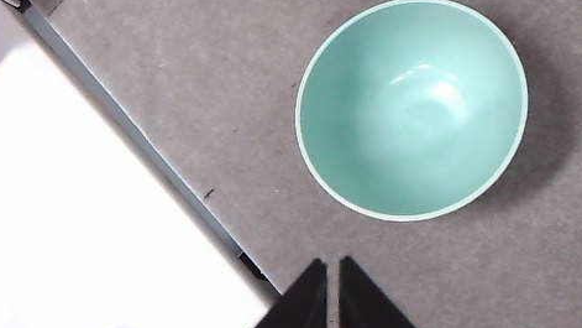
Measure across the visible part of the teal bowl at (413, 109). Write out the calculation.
Real span ≈ 12.2 cm
Edges: (295, 110), (527, 110)
Span in pixels = 527 − 295 = 232 px
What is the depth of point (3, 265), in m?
0.411
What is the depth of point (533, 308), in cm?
29.3
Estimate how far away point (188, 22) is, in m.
0.415
